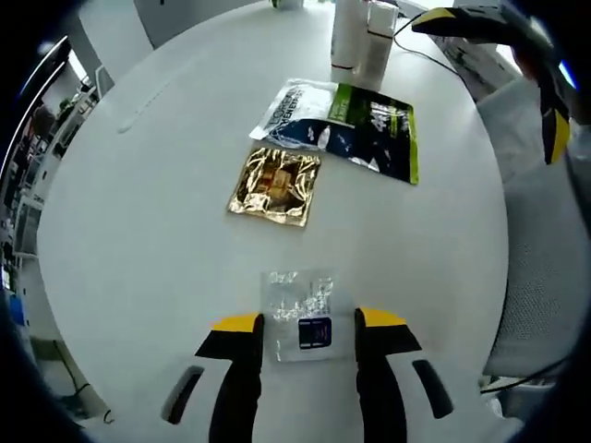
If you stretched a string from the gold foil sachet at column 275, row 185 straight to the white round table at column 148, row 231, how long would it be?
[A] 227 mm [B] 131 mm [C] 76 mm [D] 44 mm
B
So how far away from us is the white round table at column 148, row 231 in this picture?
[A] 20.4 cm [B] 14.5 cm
B
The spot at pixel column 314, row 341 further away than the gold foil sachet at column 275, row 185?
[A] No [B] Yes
A
